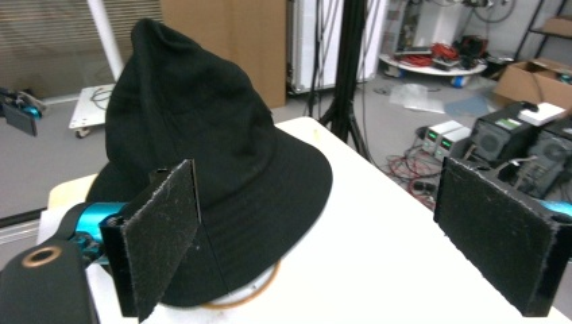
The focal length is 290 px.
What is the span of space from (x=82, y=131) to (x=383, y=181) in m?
2.013

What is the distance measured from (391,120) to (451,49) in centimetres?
117.5

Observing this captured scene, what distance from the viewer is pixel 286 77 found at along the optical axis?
2225 millimetres

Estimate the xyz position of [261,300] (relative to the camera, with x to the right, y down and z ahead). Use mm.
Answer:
(-30, 170, 360)

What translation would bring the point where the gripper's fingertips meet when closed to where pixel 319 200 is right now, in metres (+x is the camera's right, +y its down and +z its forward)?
(0.022, 0.027, 0.159)

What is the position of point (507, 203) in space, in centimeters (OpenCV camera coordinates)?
(5.3, 1.0, 6.9)

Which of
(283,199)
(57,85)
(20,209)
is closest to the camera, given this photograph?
(283,199)

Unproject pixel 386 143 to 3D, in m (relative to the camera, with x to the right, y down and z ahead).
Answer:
(0.658, -0.121, 1.898)

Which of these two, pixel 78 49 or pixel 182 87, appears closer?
pixel 182 87

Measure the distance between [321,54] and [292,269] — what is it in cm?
109.3

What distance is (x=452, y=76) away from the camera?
2719 mm

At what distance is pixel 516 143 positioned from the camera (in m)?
1.335

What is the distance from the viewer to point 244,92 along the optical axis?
0.260 metres

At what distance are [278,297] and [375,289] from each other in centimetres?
12.3

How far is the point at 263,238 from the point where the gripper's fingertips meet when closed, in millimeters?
140

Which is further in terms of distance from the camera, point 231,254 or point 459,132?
point 459,132

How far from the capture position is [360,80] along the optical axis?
254.2 centimetres

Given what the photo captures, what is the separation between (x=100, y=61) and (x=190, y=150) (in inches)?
101.09

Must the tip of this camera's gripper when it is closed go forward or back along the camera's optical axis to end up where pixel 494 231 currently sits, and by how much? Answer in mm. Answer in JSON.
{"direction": "back", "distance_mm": 38}

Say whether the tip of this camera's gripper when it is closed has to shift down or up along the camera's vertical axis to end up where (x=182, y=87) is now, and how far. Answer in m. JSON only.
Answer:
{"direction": "up", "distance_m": 0.071}

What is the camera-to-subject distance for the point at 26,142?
1842 millimetres

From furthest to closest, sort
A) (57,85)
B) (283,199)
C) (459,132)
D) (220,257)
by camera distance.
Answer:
(57,85)
(459,132)
(283,199)
(220,257)

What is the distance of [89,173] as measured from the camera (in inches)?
63.00

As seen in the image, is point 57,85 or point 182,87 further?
point 57,85

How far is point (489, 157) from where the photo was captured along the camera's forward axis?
1.389 m

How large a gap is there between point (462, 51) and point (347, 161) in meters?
2.868

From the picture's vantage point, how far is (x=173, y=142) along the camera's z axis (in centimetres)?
23.8
